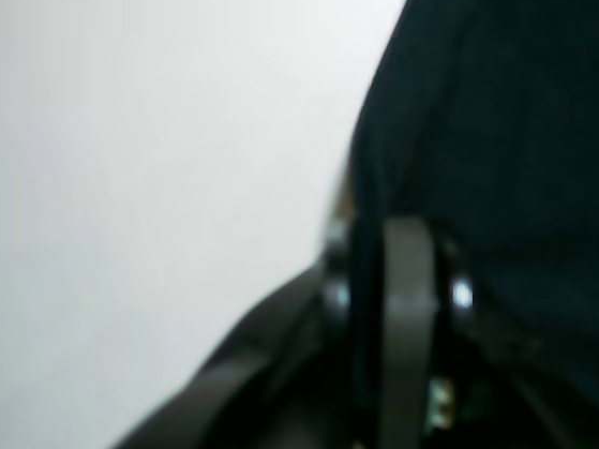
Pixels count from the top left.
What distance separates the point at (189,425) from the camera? 2.7 inches
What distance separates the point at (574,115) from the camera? 5.8 inches
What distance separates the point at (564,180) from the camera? 5.7 inches
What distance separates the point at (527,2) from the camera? 5.9 inches
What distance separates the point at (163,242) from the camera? 6.4 inches
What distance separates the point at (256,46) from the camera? 6.4 inches
